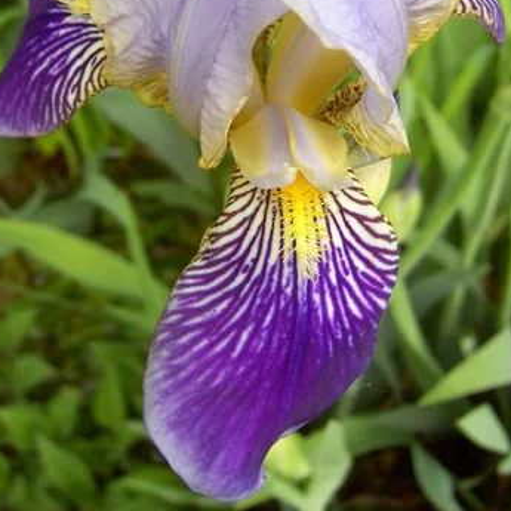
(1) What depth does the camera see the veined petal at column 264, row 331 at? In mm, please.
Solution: It's 217 millimeters away.
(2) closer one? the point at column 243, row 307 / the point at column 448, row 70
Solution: The closer one is the point at column 243, row 307.
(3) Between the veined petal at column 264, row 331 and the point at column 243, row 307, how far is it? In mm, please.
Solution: Roughly 6 millimeters in a straight line.
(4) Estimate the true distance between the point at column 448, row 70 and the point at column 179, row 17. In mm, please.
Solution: The distance is about 209 millimeters.
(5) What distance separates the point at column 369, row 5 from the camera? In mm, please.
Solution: Approximately 209 millimeters.
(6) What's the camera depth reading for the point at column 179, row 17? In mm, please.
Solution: I'd estimate 221 millimeters.
